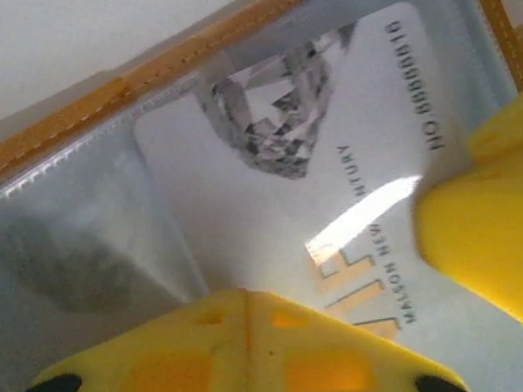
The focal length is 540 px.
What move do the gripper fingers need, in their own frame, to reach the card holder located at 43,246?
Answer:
You'd move 30 mm left, 19 mm up and 4 mm back.
